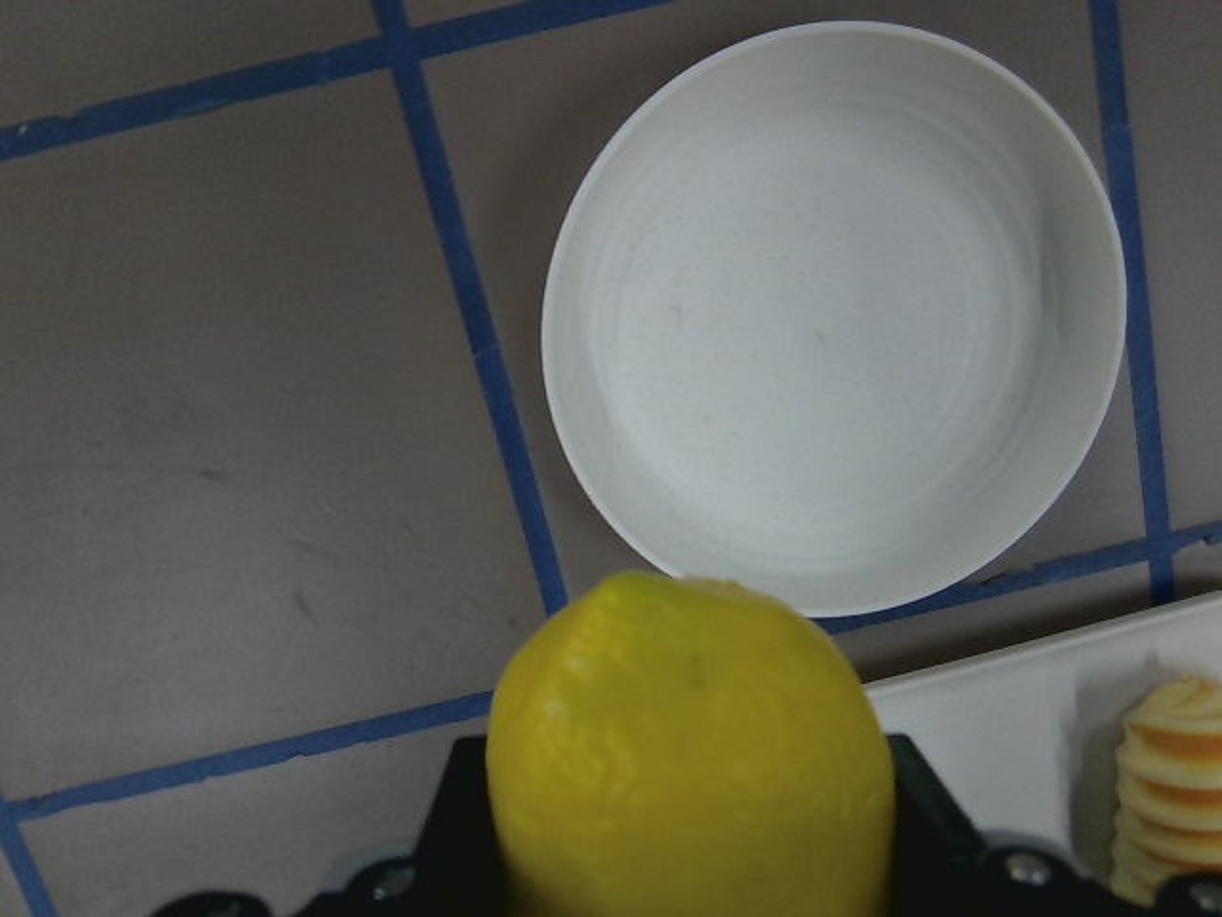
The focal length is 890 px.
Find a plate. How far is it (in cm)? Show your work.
Pixel: (829, 308)
Edges: (560, 229), (1109, 397)
Apparent span = √((1109 - 560)² + (397 - 229)²) = 574 px
Physical span ≈ 19.9 cm
Depth = focal length × physical span / apparent span = 890 × 19.9 / 574 = 30.9 cm
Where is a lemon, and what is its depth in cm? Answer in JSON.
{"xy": [690, 753], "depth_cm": 12.9}
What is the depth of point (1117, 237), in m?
0.292
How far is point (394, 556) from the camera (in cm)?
33.5
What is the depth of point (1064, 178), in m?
0.293
